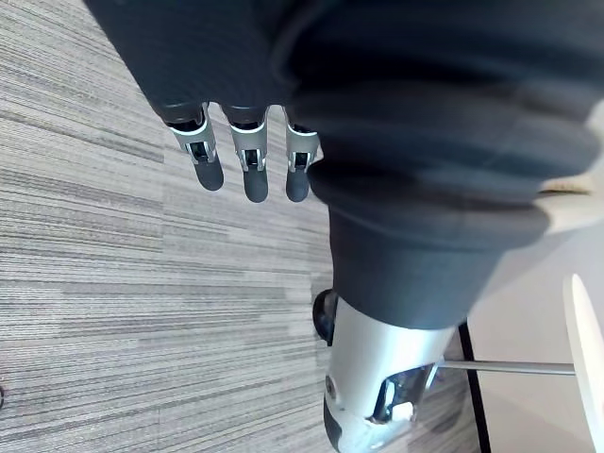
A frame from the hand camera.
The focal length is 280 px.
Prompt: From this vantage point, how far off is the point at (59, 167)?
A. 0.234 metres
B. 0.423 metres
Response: B. 0.423 metres

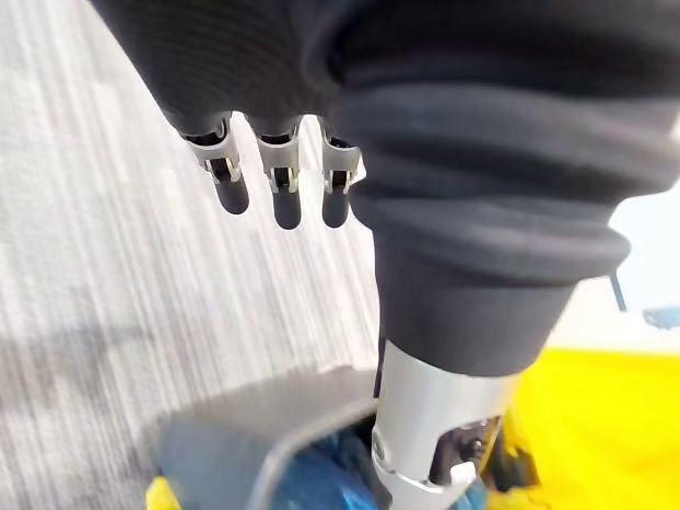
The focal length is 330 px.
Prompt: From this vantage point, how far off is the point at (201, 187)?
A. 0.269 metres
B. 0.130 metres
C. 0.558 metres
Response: C. 0.558 metres

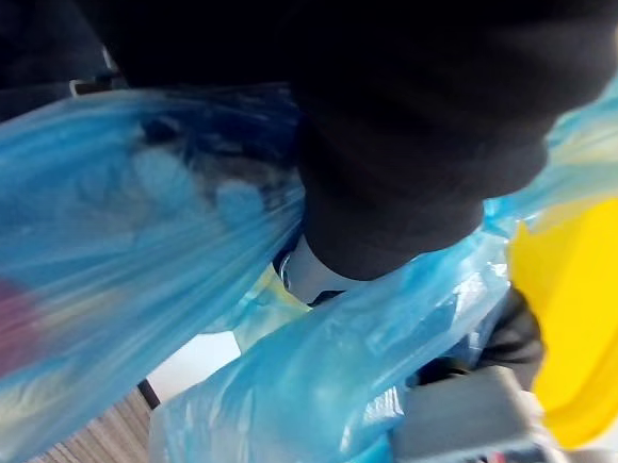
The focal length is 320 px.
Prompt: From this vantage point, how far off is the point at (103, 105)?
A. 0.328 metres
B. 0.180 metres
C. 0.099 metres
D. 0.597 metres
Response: C. 0.099 metres

